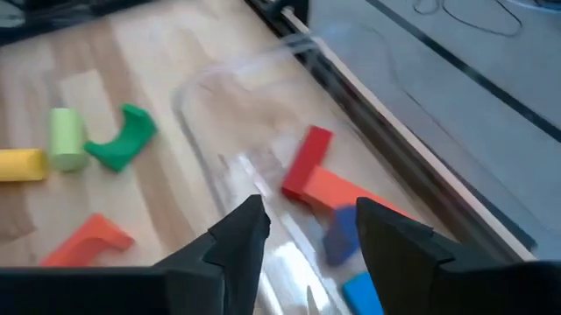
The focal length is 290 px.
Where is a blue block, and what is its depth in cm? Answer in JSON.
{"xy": [359, 291], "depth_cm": 21.2}
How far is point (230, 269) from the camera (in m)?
0.063
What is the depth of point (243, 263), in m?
0.074
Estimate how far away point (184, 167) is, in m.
0.285
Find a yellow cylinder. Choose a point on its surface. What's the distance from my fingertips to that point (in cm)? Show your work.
Where the fingertips would meet: at (313, 206), depth ≈ 10.9 cm
Yellow cylinder: at (22, 161), depth ≈ 25.6 cm
Ahead = object depth - fingertip depth = 25.6 - 10.9 = 14.7 cm
Right of the fingertips ≈ -24.9 cm
Down from the fingertips ≈ -1.5 cm
Distance = √(ahead² + right² + down²) = √(14.7² + (-24.9)² + (-1.5)²) = 29.0 cm
